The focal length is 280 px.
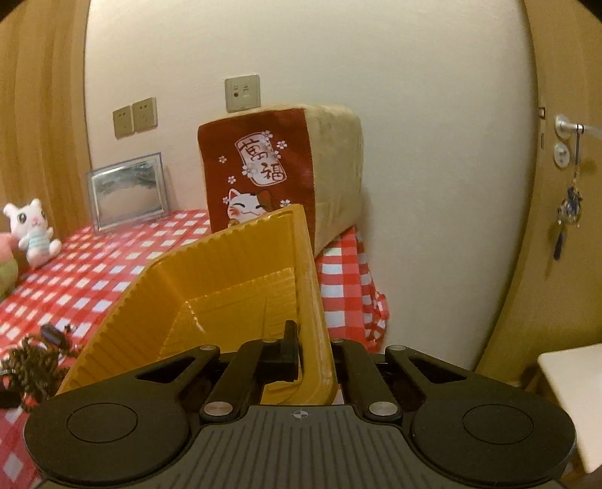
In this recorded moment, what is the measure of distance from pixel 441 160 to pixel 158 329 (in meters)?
0.654

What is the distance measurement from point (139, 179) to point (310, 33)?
546 millimetres

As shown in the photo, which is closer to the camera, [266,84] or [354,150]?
[354,150]

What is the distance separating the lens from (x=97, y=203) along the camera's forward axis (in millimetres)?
572

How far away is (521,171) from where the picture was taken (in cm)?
54.2

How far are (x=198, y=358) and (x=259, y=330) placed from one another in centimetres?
14.7

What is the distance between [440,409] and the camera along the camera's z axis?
52 millimetres

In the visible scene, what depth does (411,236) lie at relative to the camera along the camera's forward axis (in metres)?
0.675

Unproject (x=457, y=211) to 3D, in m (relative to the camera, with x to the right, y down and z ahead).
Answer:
(0.394, -0.123, 0.625)

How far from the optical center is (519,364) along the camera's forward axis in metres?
0.628

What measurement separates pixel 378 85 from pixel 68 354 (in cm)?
73.9

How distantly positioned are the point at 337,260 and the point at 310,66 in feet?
1.476

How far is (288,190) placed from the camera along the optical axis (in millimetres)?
381

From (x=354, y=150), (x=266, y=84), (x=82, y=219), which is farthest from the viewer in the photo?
(x=82, y=219)

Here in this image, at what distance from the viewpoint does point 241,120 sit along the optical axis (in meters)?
0.369

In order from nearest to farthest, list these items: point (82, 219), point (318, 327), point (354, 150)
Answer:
point (318, 327)
point (354, 150)
point (82, 219)

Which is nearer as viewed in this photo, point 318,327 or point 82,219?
point 318,327

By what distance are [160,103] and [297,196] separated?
542mm

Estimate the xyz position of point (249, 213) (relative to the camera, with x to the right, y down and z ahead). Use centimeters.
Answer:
(-8.2, -7.4, 43.7)

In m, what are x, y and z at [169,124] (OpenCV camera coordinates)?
(-0.345, -0.356, 0.622)

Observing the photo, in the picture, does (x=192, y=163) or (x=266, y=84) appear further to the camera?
(x=192, y=163)

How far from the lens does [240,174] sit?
42.5 cm

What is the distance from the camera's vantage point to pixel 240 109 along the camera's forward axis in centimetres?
58.6
